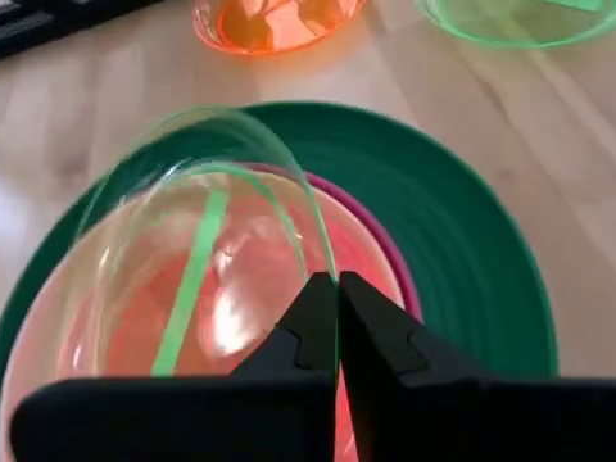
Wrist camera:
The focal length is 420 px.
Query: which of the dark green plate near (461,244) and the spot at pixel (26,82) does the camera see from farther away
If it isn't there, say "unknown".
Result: the spot at pixel (26,82)
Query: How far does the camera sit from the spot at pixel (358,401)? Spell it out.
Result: three inches
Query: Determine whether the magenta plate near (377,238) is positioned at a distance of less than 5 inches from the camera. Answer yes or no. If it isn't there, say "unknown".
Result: no
